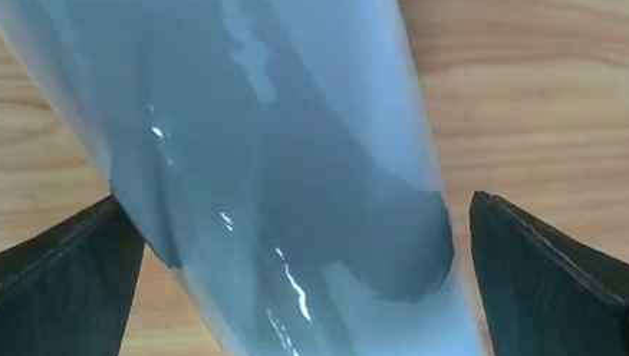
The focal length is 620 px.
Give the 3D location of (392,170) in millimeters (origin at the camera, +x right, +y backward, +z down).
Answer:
(16, -130, -2)

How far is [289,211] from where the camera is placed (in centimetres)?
12.1

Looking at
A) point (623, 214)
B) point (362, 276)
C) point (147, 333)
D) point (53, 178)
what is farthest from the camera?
point (623, 214)

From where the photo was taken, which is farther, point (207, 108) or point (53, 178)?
point (53, 178)

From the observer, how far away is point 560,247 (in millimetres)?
104

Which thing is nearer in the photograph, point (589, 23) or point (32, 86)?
point (32, 86)

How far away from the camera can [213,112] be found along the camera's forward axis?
108mm

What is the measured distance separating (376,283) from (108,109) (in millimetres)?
67

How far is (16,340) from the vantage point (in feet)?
0.292

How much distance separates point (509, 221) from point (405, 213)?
0.022 metres

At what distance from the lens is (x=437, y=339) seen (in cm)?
15.4

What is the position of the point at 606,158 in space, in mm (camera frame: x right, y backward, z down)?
(101, -214, -7)

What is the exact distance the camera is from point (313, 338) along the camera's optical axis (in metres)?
0.138

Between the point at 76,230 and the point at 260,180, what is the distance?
0.116 ft

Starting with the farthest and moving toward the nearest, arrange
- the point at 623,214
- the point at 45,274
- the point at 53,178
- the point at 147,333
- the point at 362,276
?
the point at 623,214 → the point at 147,333 → the point at 53,178 → the point at 362,276 → the point at 45,274

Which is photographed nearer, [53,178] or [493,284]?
[493,284]

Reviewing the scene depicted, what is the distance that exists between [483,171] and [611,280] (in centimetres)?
11.3

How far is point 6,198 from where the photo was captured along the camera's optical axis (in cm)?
16.1

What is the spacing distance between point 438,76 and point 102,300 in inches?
4.20

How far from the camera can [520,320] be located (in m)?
0.118

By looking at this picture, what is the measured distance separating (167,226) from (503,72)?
0.360ft

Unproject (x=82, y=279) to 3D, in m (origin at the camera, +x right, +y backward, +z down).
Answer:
(-0.042, -0.113, 0.018)

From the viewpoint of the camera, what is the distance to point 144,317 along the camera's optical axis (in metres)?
0.200
